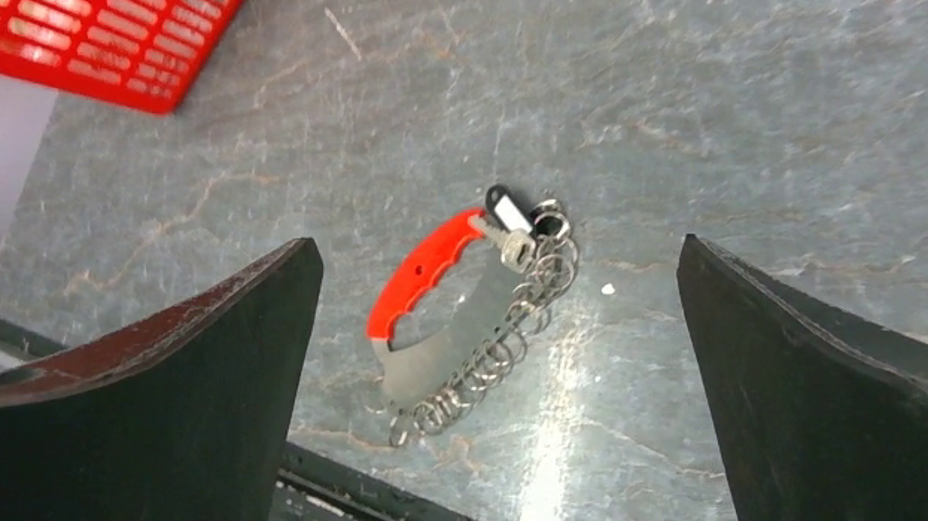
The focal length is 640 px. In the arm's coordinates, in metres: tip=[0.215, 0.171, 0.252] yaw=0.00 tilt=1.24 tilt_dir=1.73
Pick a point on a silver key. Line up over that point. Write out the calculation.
Silver key: at (516, 243)
Where the gripper would land: (686, 332)
Offset right in the picture ~ -0.098 m
Offset up in the picture ~ 0.059 m
Picture right, in the arm's axes = (cos(yaw), sin(yaw)) = (cos(0.00), sin(0.00)) = (1.000, 0.000)
Picture up, in the arm's axes = (-sin(yaw), cos(yaw)) = (0.000, 1.000)
Move = offset right * picture right + offset up * picture up = -0.098 * (1.000, 0.000) + 0.059 * (0.000, 1.000) = (-0.098, 0.059) m
New position = tip + move = (0.215, 0.171) + (-0.098, 0.059) = (0.117, 0.230) m
Distance to move = sqrt((-0.098)**2 + 0.059**2) = 0.114 m
Lined up before the move (within 0.02 m)? 0.114 >= 0.02, so no
